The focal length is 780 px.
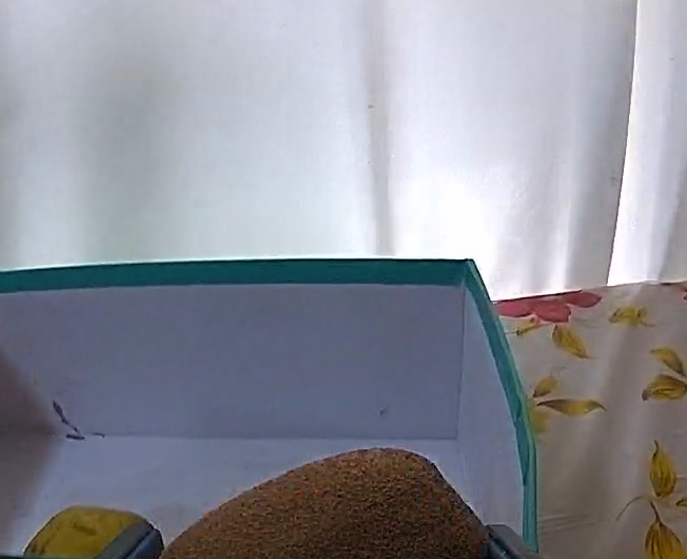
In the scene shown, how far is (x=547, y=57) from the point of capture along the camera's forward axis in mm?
495

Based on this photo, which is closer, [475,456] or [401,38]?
[475,456]

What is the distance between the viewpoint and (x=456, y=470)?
40.2cm

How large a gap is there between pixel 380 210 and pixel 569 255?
150mm

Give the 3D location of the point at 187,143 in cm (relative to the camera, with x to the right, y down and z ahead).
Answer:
(-10.0, -8.8, 49.7)

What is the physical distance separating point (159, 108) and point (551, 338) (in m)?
0.299

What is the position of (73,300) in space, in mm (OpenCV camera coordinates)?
(-143, 9, 400)

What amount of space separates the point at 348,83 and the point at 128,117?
0.141 meters

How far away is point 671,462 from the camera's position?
395mm

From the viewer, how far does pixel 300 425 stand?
0.428 metres

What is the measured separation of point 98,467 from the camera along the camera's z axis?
1.351 feet

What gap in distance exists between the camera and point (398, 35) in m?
0.483

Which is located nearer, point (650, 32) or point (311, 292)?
point (311, 292)

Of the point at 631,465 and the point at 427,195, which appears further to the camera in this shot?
the point at 427,195

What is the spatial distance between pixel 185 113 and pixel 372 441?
23.5 cm

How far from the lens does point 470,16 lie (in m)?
0.480

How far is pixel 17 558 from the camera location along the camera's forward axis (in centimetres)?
20.4

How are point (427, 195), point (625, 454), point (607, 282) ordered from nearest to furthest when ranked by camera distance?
point (625, 454) → point (427, 195) → point (607, 282)

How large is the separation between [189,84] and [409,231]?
0.184m

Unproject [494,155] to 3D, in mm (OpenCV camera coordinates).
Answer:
(103, -86, 528)

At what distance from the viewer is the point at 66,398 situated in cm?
42.8

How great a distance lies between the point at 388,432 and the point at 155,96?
0.251 m

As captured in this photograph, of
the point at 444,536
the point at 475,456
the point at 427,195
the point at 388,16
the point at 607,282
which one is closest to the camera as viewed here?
the point at 444,536
